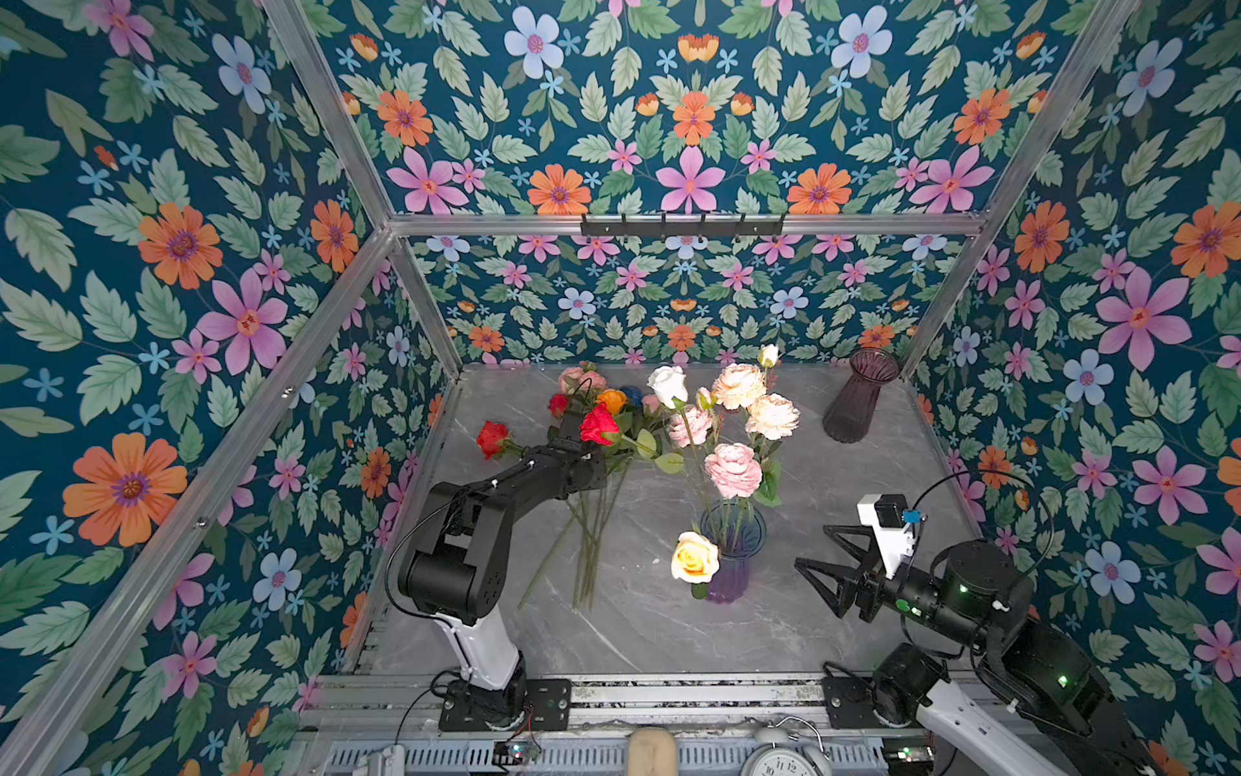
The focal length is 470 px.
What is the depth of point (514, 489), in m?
0.57
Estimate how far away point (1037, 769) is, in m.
0.55
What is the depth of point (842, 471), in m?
1.04
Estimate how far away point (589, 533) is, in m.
0.94
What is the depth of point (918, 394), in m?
1.23
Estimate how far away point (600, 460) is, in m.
0.89
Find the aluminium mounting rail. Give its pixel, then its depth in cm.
(765, 701), 76.5 cm
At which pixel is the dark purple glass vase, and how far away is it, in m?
(848, 418), 1.092 m
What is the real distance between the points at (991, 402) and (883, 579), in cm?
62.5
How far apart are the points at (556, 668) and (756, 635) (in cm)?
34.5
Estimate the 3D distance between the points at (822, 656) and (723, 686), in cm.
17.6
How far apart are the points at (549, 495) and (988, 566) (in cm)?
52.0
